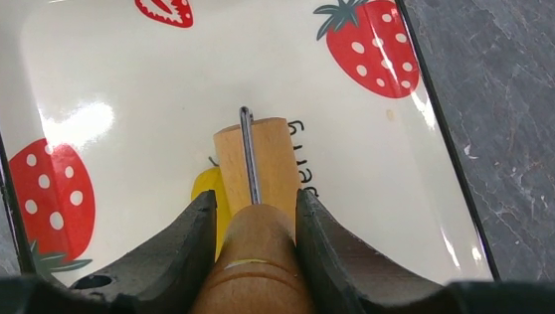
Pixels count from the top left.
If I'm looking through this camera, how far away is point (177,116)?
25.4 centimetres
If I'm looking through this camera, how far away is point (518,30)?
34.8 centimetres
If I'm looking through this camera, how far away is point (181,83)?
25.7 centimetres
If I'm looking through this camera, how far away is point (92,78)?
24.2 centimetres
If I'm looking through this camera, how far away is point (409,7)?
32.0 centimetres
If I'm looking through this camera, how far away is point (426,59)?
31.7 centimetres
